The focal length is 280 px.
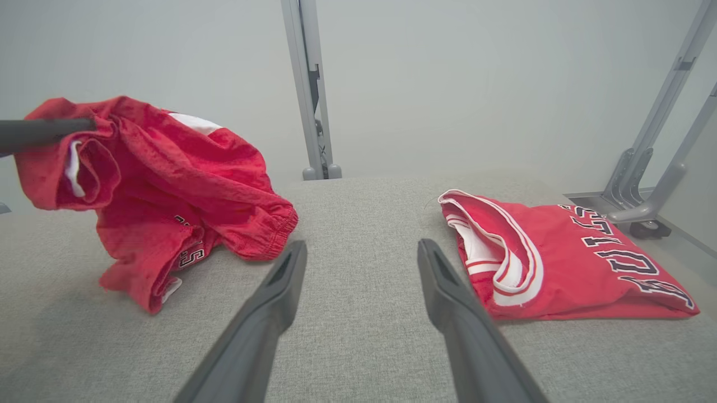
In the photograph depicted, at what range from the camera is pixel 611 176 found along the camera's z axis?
89.6 cm

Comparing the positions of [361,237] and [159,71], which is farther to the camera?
[159,71]

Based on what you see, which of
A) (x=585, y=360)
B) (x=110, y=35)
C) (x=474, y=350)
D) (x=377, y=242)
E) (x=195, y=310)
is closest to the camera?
(x=474, y=350)

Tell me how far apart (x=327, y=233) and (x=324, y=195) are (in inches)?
4.13

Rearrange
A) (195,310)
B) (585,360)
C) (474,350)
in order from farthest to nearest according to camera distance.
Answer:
(195,310) → (585,360) → (474,350)

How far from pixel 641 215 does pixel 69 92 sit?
5.193 feet

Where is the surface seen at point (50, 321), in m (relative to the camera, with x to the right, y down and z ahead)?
(-0.283, 0.089, 0.240)

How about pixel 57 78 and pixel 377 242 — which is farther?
pixel 57 78

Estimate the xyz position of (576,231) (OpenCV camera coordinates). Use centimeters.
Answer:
(22.6, 0.7, 28.3)

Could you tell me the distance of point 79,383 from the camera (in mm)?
198

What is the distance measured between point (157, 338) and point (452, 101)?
0.781m

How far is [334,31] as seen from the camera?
626 mm

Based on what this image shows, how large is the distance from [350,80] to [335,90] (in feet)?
0.141

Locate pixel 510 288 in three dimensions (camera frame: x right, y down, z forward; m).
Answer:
(0.112, 0.048, 0.204)

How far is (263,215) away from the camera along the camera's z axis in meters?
0.279

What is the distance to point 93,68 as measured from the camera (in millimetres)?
620

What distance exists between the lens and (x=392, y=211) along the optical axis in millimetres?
364

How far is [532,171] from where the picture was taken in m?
0.865

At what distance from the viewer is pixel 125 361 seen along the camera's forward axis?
210 mm

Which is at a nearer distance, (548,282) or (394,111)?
(548,282)

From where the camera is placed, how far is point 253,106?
27.58 inches

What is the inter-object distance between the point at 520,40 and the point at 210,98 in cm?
77.3

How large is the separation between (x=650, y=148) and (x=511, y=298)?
104.2 centimetres
